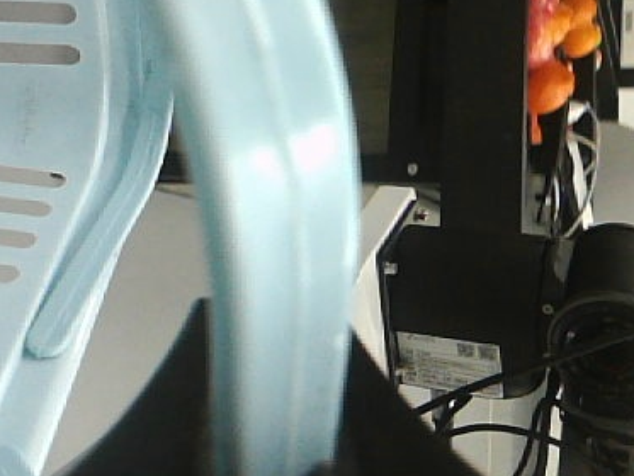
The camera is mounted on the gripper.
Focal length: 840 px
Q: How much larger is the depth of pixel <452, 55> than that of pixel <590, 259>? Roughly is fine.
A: 55 cm
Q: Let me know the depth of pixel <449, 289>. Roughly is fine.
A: 53 cm
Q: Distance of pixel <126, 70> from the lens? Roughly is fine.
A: 29 cm
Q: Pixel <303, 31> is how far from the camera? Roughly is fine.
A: 8 cm
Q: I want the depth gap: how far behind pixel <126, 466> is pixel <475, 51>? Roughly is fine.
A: 98 cm
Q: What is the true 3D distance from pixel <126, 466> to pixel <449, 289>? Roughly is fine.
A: 46 cm
